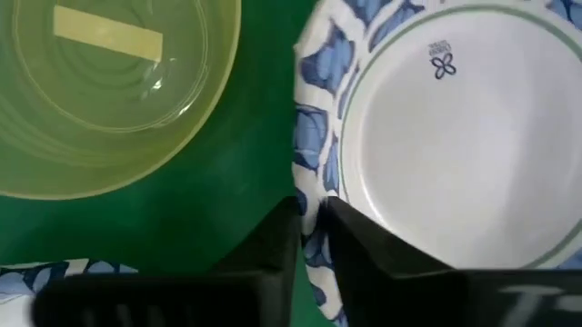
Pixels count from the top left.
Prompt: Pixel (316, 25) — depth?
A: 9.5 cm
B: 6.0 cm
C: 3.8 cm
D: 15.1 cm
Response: A

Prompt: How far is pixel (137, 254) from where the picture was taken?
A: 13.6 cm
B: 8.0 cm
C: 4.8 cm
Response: A

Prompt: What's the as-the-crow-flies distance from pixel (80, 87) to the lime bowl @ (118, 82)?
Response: 1.6 cm

